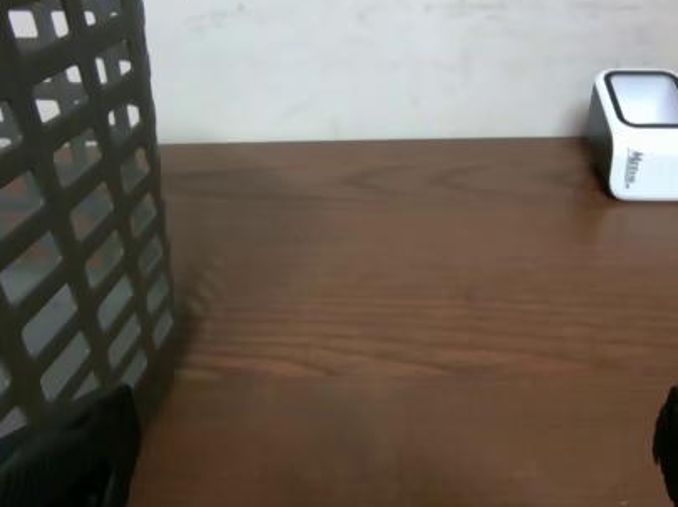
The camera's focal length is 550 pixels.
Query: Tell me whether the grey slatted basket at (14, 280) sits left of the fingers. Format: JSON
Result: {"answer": true}
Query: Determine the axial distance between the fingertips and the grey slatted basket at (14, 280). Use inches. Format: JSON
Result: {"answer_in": 3.4}
